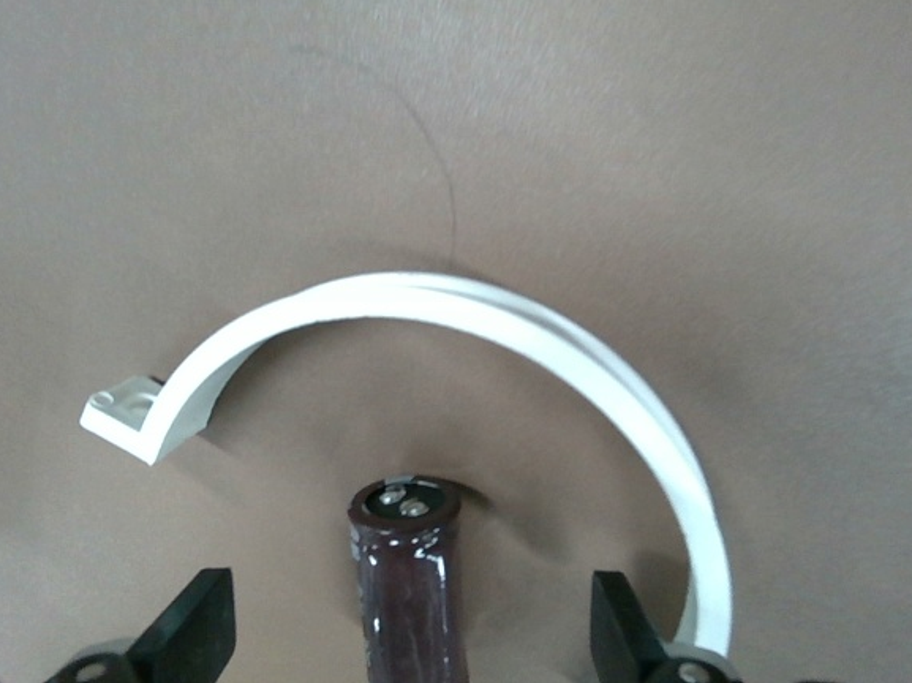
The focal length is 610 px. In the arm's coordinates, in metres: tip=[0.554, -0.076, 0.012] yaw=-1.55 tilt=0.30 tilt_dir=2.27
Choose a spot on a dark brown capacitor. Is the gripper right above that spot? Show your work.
Dark brown capacitor: pixel (410, 604)
Going straight down, the gripper lands at: (412, 605)
Offset right in the picture ≈ 0.001 m
Offset up in the picture ≈ 0.004 m
Picture right, in the arm's axes = (cos(yaw), sin(yaw)) = (cos(-1.55), sin(-1.55)) = (0.021, -1.000)
Picture up, in the arm's axes = (-sin(yaw), cos(yaw)) = (1.000, 0.021)
Move = offset right × picture right + offset up × picture up = 0.001 × (0.021, -1.000) + 0.004 × (1.000, 0.021) = (0.004, -0.001) m
Goal = tip + move = (0.554, -0.076) + (0.004, -0.001) = (0.558, -0.077) m
Distance to move = √(0.004² + (-0.001)²) = 0.004 m
Lined up (within 0.02 m)? 0.004 < 0.02, so yes
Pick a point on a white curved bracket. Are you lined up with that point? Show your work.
White curved bracket: pixel (465, 310)
Going straight down, the gripper lands at: (412, 605)
Offset right in the picture ≈ 0.017 m
Offset up in the picture ≈ 0.082 m
Picture right, in the arm's axes = (cos(yaw), sin(yaw)) = (cos(-1.55), sin(-1.55)) = (0.021, -1.000)
Picture up, in the arm's axes = (-sin(yaw), cos(yaw)) = (1.000, 0.021)
Move = offset right × picture right + offset up × picture up = 0.017 × (0.021, -1.000) + 0.082 × (1.000, 0.021) = (0.082, -0.015) m
Goal = tip + move = (0.554, -0.076) + (0.082, -0.015) = (0.636, -0.091) m
Distance to move = √(0.082² + (-0.015)²) = 0.083 m
Lined up (within 0.02 m)? 0.083 ≥ 0.02, so no
